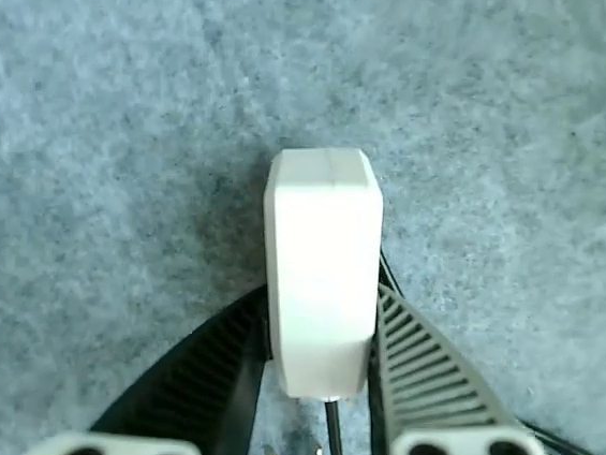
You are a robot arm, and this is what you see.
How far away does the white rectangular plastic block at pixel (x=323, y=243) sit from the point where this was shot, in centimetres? About 9.7 cm.
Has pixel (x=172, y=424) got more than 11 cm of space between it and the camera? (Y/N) N.
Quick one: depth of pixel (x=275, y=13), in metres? About 0.112 m.
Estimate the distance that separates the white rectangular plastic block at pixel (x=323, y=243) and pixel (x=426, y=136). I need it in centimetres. About 4.4 cm.
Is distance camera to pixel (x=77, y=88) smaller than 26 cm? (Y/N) Y.
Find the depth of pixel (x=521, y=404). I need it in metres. About 0.140 m.
